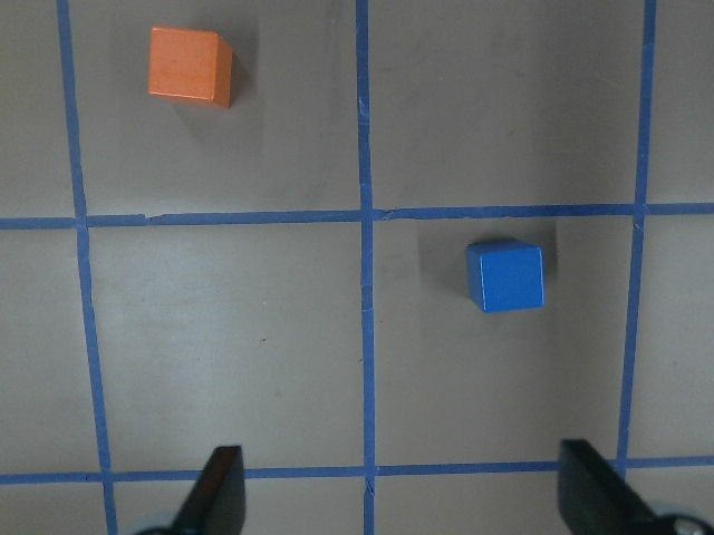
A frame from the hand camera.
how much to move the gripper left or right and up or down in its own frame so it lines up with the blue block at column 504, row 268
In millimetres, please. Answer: 100 millimetres to the right and 30 millimetres up
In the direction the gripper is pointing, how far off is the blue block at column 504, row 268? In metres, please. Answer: ~0.248 metres
